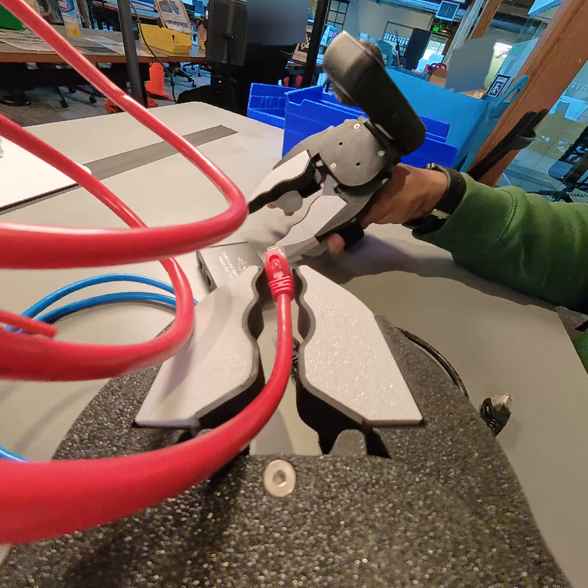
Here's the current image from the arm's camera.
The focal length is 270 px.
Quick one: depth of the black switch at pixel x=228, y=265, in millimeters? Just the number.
242
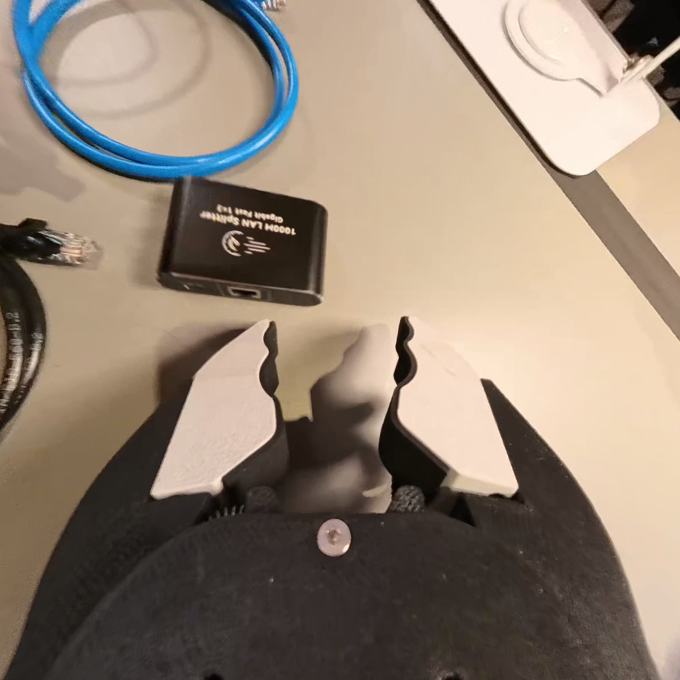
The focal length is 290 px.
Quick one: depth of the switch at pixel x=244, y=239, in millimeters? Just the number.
135
